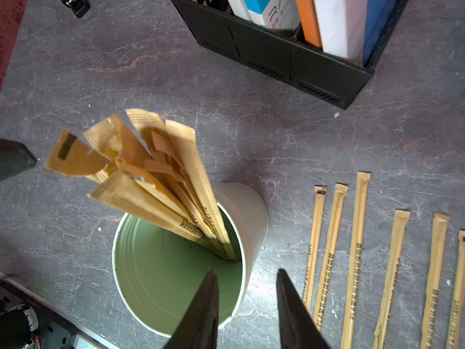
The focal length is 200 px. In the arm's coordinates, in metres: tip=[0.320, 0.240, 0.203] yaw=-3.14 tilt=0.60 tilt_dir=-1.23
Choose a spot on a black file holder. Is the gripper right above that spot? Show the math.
Black file holder: at (285, 58)
Where the gripper would land: (279, 224)
Offset right in the picture ≈ 0.014 m
Offset up in the picture ≈ 0.189 m
Picture right, in the arm's axes = (cos(yaw), sin(yaw)) = (cos(-3.14), sin(-3.14)) = (-1.000, -0.002)
Picture up, in the arm's axes = (-sin(yaw), cos(yaw)) = (0.002, -1.000)
Move = offset right * picture right + offset up * picture up = 0.014 * (-1.000, -0.002) + 0.189 * (0.002, -1.000) = (-0.014, -0.189) m
New position = tip + move = (0.320, 0.240) + (-0.014, -0.189) = (0.306, 0.051) m
Distance to move = sqrt((-0.014)^2 + (-0.189)^2) = 0.190 m
Lined up (within 0.02 m)? 0.190 >= 0.02, so no
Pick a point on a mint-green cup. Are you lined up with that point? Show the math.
Mint-green cup: at (162, 265)
Where the gripper would land: (279, 224)
Offset right in the picture ≈ -0.105 m
Offset up in the picture ≈ -0.026 m
Picture right, in the arm's axes = (cos(yaw), sin(yaw)) = (cos(-3.14), sin(-3.14)) = (-1.000, -0.002)
Picture up, in the arm's axes = (-sin(yaw), cos(yaw)) = (0.002, -1.000)
Move = offset right * picture right + offset up * picture up = -0.105 * (-1.000, -0.002) + (-0.026) * (0.002, -1.000) = (0.105, 0.026) m
New position = tip + move = (0.320, 0.240) + (0.105, 0.026) = (0.425, 0.266) m
Distance to move = sqrt(0.105^2 + 0.026^2) = 0.108 m
Lined up (within 0.02 m)? 0.108 >= 0.02, so no
